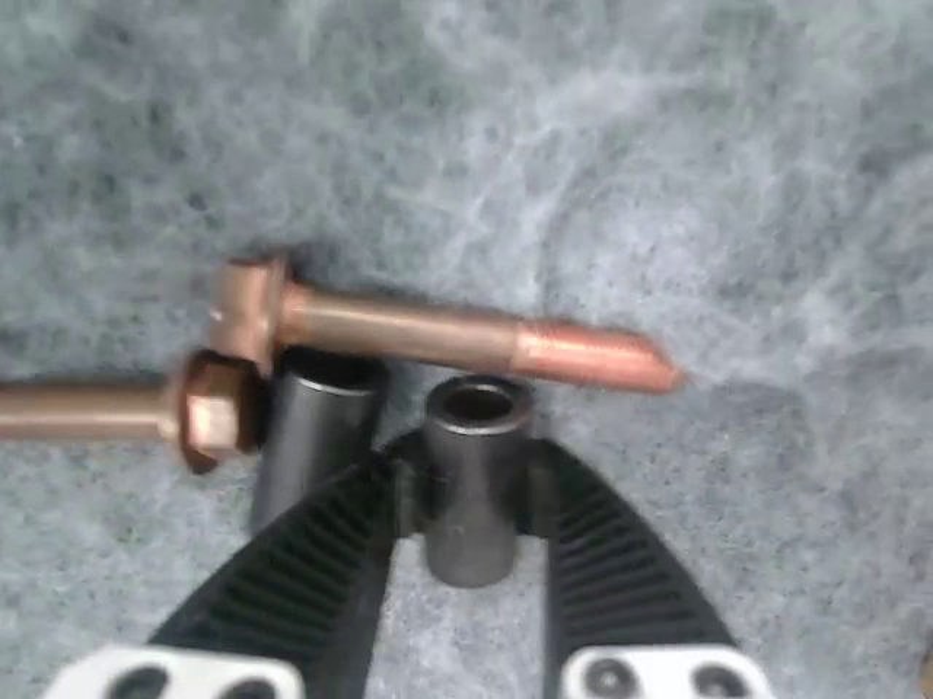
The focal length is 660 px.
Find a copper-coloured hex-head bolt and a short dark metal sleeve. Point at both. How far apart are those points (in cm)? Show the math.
Copper-coloured hex-head bolt: pixel (264, 312), depth ≈ 10.1 cm
Short dark metal sleeve: pixel (328, 399), depth ≈ 10.5 cm
Offset in the image plane ≈ 1.6 cm
Depth offset = 10.5 - 10.1 = 0.4 cm
Straight-line distance = √(offset in the image plane² + depth offset²) = √(1.6² + 0.4²) = 1.6 cm
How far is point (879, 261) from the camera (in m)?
0.11
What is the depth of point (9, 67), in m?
0.09
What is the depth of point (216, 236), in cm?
10.3
